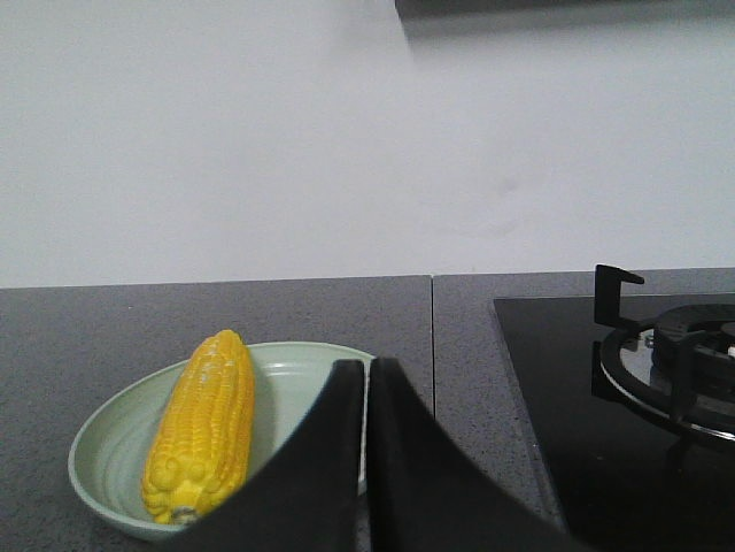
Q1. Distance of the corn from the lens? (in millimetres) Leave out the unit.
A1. 294

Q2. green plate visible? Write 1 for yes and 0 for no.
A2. 1

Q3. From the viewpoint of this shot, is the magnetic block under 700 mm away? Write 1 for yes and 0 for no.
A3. No magnetic block in view

